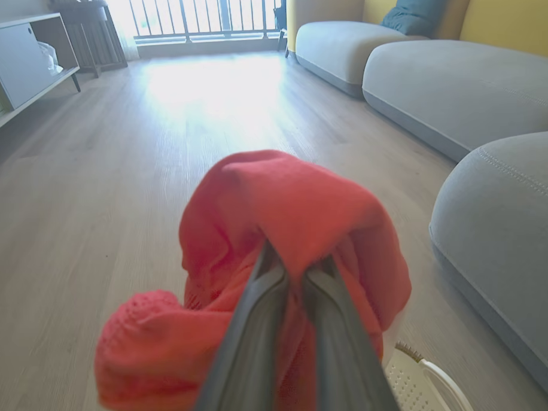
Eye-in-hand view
sensor-to-spot at 183,137 distance - 141 cm.
distance camera to the spot at 155,31 - 310 cm.
distance camera to the spot at 308,21 - 237 cm.
